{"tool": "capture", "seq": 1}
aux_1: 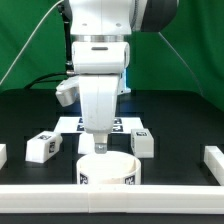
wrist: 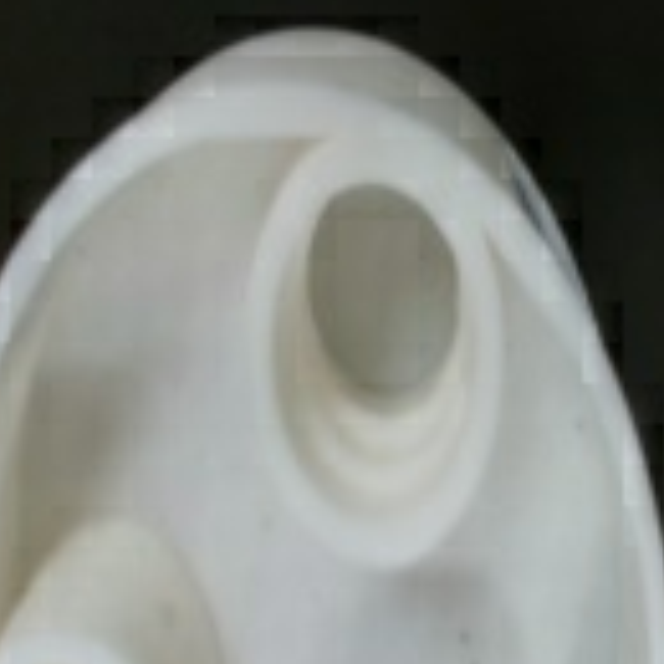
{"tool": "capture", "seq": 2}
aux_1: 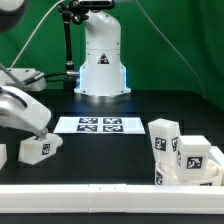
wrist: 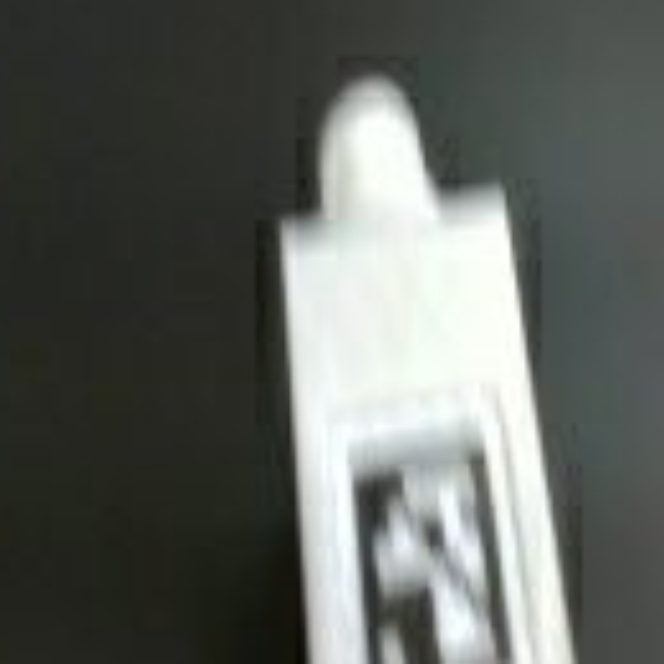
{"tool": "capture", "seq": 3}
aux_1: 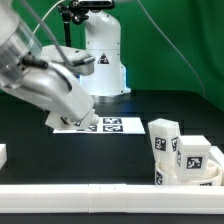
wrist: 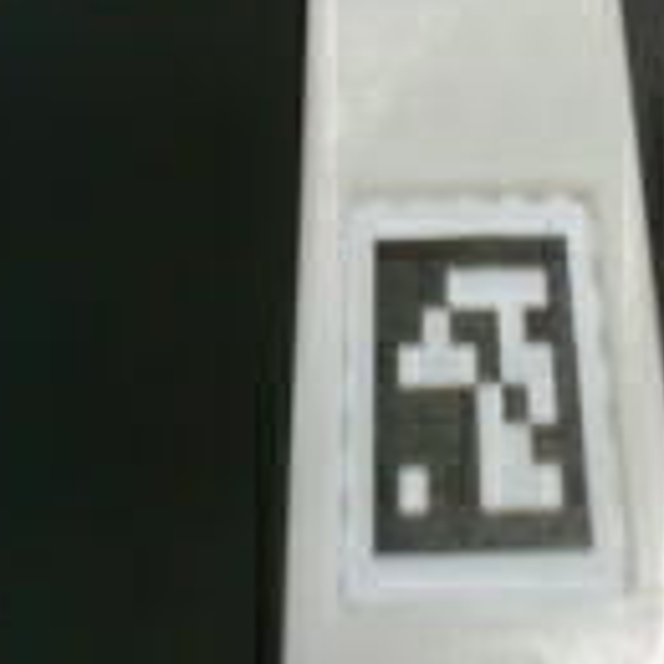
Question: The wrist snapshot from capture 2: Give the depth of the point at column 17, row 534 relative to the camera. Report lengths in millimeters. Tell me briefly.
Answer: 150 mm, roughly.

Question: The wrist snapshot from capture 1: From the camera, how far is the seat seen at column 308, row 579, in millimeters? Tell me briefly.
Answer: Roughly 128 mm.

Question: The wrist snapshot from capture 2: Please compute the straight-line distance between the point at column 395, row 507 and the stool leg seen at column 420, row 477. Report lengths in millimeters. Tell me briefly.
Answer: Around 4 mm.

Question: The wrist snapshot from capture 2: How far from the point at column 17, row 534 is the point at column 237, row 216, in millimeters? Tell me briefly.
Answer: Straight line: 52 mm.

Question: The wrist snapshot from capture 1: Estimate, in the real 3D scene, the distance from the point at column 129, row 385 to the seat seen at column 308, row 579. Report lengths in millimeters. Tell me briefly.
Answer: The distance is about 32 mm.

